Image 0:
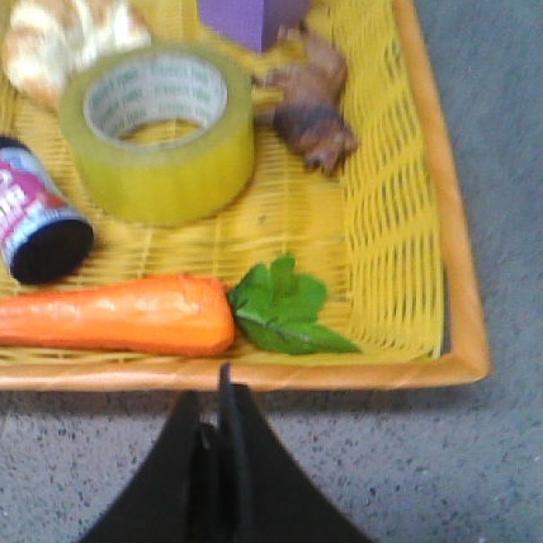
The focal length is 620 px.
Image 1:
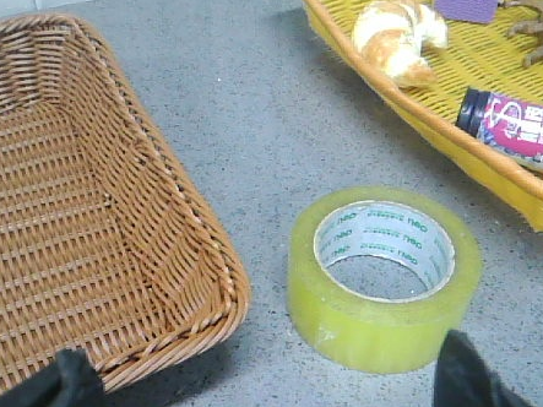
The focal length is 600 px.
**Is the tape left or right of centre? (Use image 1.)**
right

